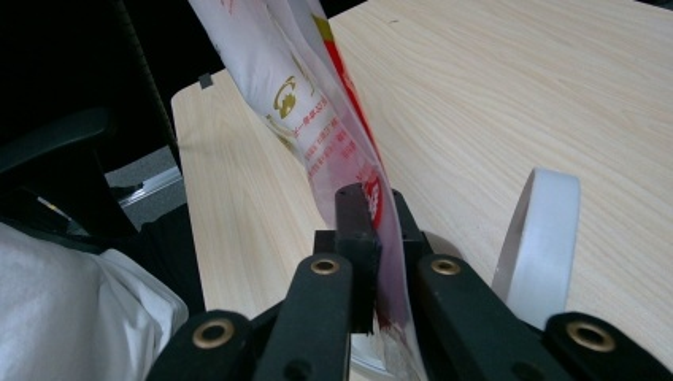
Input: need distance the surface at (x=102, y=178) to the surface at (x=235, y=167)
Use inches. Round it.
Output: approximately 11 inches
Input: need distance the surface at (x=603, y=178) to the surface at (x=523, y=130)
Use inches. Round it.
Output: approximately 3 inches
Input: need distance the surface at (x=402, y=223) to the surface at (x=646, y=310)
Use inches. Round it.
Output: approximately 9 inches
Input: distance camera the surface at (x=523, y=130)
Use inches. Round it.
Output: approximately 13 inches
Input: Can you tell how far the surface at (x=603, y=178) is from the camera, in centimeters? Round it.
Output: approximately 29 centimeters
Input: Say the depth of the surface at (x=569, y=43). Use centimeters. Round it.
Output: approximately 40 centimeters
